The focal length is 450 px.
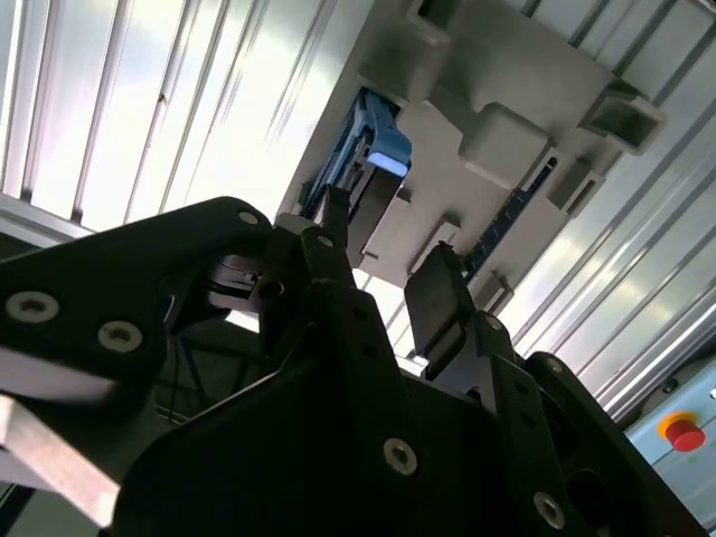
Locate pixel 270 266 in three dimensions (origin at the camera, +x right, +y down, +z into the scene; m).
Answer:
(-0.020, 0.000, 0.103)

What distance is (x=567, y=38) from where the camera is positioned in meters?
0.30

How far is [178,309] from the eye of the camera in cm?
9.3

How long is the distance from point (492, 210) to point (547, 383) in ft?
0.85

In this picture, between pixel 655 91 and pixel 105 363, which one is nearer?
pixel 105 363

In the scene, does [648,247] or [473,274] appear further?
[648,247]

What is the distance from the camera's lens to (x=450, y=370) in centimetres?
11.7

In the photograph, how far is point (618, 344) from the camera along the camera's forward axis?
426 mm

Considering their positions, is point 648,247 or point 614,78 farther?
point 648,247

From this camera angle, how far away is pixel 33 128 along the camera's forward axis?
13.00 inches

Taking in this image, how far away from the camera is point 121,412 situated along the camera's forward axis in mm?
64

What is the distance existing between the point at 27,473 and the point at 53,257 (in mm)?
33

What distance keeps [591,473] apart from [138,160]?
0.35 metres

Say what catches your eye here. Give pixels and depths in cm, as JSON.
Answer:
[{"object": "disk", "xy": [371, 151], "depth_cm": 17.4}]

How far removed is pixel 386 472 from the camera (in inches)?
2.34

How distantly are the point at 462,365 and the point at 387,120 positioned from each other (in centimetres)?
13.4

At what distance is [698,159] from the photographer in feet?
1.12

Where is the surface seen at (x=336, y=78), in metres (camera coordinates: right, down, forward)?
(-0.014, -0.133, 0.313)
